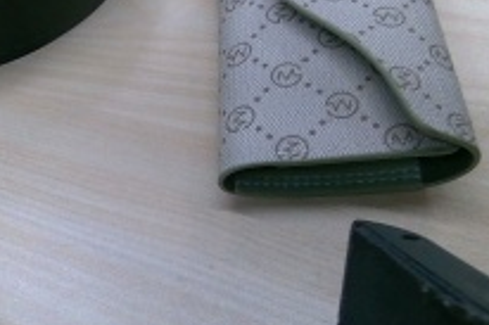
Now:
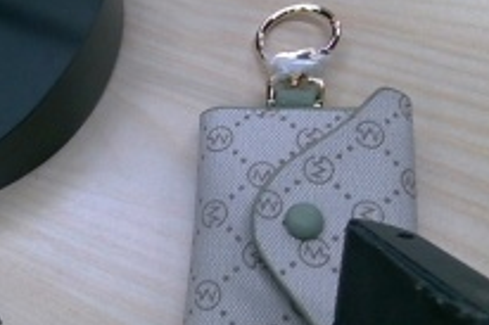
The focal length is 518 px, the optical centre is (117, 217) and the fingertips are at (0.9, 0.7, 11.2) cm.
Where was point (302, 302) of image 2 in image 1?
[329, 21]
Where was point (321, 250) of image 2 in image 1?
out of view
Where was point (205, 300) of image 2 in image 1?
[237, 58]
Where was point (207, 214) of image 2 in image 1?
[230, 2]
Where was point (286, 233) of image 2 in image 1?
out of view
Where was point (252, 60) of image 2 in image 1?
out of view
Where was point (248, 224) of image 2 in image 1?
out of view
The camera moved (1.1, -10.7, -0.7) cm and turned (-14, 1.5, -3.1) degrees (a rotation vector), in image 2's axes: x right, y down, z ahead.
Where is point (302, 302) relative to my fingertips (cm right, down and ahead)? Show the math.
Match in image 1: (329, 21)
Lens distortion: small
With the camera's turn undone = (329, 21) rotated by (14, -1.5, 3.1) degrees = (355, -125)
Disparity in y = -125 − 302 = -427 px
Pixels from centre = -125 − 217 = -342 px
Depth = (focal length × move down − pixels from centre × move ahead) ÷ disparity = (518 × (-10.7) − (-342) × (-0.7)) ÷ (-427) = (-5542.6 − 239.4) ÷ (-427) = -5782 ÷ (-427) = 13.5 cm
Right of the camera = (x − centre x) × depth ÷ focal length = (302 − 117) × 13.5 ÷ 518 = 4.8 cm
Down from the camera = (y − centre y) × depth ÷ focal length = (302 − 217) × 13.5 ÷ 518 = 2.2 cm
From the fingertips = (right, down, depth) − fingertips = (4.8, 2.2, 13.5) − (0.9, 0.7, 11.2) = (3.9, 1.5, 2.3) cm
Is that point where the fingertips would close? no
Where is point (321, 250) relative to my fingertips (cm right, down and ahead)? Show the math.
Match in image 1: out of view, so can't triangulate
Depth ≈ 13.9 cm
Right of the camera = (x − centre x) × depth ÷ focal length = (321 − 117) × 13.9 ÷ 518 = 5.5 cm
Down from the camera = (y − centre y) × depth ÷ focal length = (250 − 217) × 13.9 ÷ 518 = 0.9 cm
From the fingertips = (right, down, depth) − fingertips = (5.5, 0.9, 13.9) − (0.9, 0.7, 11.2) = (4.6, 0.2, 2.7) cm
Is that point where the fingertips would close? no
